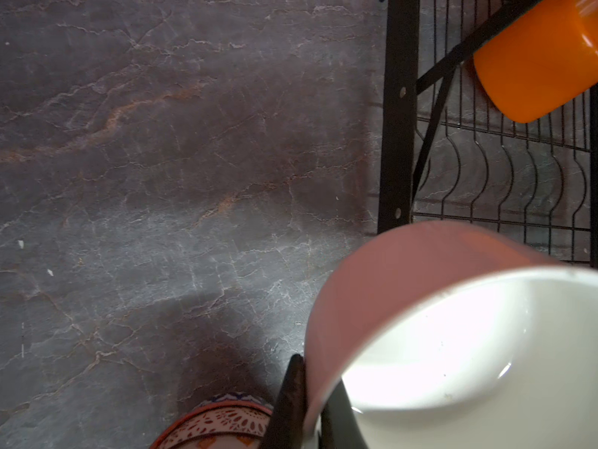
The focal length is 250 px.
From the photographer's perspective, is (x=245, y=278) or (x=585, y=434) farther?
(x=245, y=278)

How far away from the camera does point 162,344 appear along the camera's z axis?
22.4cm

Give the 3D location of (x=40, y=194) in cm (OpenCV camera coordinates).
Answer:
(-20.7, -2.3, 21.4)

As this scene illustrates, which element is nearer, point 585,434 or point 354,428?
point 354,428

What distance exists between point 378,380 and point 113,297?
0.218 meters

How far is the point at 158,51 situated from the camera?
23.3 cm

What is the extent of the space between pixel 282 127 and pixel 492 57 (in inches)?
8.71

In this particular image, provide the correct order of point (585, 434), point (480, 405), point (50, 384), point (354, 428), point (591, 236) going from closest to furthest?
point (354, 428)
point (585, 434)
point (480, 405)
point (50, 384)
point (591, 236)

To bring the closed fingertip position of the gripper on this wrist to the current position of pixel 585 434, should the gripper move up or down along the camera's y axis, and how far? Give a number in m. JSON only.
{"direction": "down", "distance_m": 0.019}

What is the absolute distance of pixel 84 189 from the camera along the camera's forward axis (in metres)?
0.219

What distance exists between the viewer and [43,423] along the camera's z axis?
0.682 feet

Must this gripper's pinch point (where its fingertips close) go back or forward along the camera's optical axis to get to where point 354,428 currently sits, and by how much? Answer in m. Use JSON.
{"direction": "back", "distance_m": 0.033}

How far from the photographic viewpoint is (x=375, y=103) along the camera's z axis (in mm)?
266

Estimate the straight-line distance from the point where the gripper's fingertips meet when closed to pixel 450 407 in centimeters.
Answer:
7.5

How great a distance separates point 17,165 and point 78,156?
4.2 cm

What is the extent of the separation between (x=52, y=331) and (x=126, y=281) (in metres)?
0.062

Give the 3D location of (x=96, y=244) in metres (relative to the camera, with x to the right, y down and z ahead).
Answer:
(-0.167, 0.015, 0.219)

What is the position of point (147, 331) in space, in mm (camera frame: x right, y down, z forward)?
(-128, 85, 222)

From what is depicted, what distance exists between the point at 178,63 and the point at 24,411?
0.291 meters

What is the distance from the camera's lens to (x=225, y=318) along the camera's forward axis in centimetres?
23.3

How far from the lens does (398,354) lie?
4.51 inches

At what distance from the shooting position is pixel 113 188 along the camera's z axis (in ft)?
0.731

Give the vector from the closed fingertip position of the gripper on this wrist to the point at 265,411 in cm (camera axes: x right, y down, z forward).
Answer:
(-2.7, 7.4, 8.7)

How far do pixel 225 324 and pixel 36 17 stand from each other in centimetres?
28.7

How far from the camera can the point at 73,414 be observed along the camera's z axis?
0.211 m

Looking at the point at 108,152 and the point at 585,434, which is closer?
the point at 585,434

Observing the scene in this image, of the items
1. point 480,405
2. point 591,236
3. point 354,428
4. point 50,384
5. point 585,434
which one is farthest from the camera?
point 591,236
